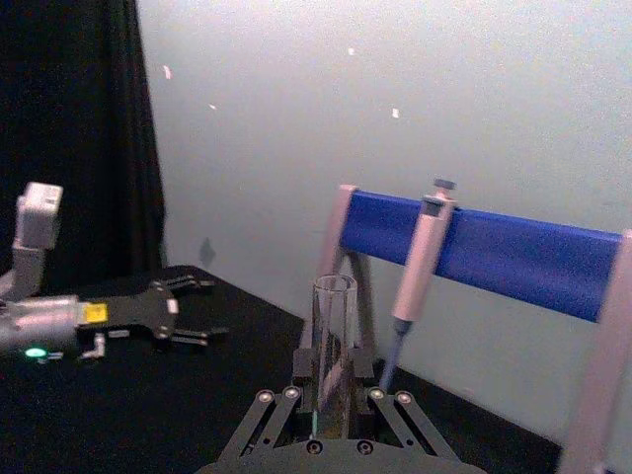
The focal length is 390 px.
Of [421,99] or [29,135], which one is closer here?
[421,99]

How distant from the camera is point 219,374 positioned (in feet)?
1.775

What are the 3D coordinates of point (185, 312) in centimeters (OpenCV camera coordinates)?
(-23.9, 14.0, 72.4)

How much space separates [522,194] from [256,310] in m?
0.499

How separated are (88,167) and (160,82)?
269 millimetres

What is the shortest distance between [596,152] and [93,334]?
1.749ft

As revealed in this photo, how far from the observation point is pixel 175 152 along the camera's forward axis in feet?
3.051

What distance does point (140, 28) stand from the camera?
36.59 inches

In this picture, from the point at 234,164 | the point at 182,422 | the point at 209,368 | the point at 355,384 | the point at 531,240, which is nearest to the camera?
the point at 355,384

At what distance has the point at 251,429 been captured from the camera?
11.9 cm

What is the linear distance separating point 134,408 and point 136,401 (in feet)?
0.041

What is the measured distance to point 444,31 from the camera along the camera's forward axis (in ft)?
1.484

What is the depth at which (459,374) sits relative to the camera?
0.516m

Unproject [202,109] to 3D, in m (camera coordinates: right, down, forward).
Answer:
(-0.233, -0.271, 0.819)

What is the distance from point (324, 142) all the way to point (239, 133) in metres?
0.219

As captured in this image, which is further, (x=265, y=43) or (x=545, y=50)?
(x=265, y=43)

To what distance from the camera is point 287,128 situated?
660mm

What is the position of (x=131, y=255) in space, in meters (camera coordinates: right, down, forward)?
(-0.471, 0.047, 1.005)

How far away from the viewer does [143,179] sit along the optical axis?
97.6 cm

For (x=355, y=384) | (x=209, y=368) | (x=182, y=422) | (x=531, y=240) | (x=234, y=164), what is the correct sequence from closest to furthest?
1. (x=355, y=384)
2. (x=531, y=240)
3. (x=182, y=422)
4. (x=209, y=368)
5. (x=234, y=164)

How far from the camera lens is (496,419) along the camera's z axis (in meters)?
0.474

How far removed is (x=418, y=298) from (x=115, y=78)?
0.915 metres

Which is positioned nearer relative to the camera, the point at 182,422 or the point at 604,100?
the point at 604,100
